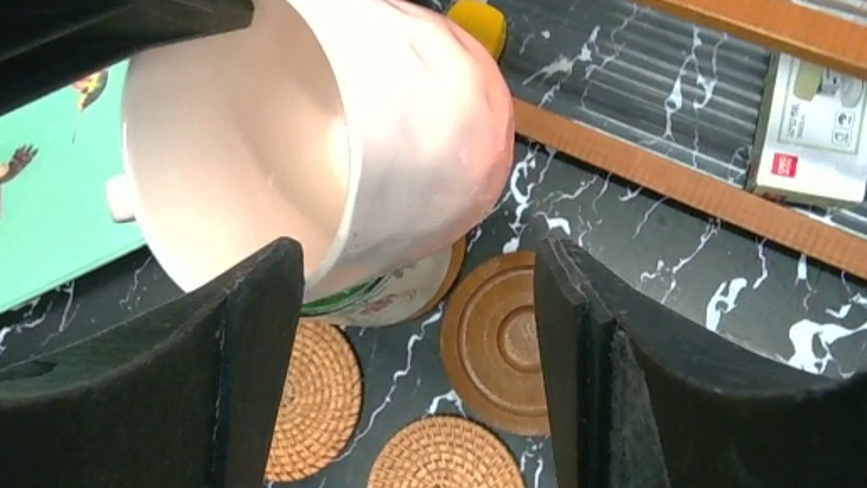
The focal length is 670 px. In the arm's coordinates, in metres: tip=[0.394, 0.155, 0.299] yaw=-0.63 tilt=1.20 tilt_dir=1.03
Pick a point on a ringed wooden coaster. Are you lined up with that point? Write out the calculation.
Ringed wooden coaster: pixel (503, 343)
Where the gripper would land if lowered straight down: (524, 334)
Gap right in the image ≈ -0.012 m
Gap up in the image ≈ -0.005 m
Image right, in the arm's axes = (cos(yaw), sin(yaw)) = (cos(-0.63), sin(-0.63)) = (0.808, -0.589)
Image up, in the arm's axes = (-sin(yaw), cos(yaw)) = (0.589, 0.808)
Move = gap right × image right + gap up × image up = -0.012 × (0.808, -0.589) + (-0.005) × (0.589, 0.808) = (-0.013, 0.003) m
Target = tip + move = (0.394, 0.155) + (-0.013, 0.003) = (0.381, 0.158) m
Distance to move = √((-0.013)² + 0.003²) = 0.013 m
Lined up (within 0.02 m)? 0.013 < 0.02, so yes
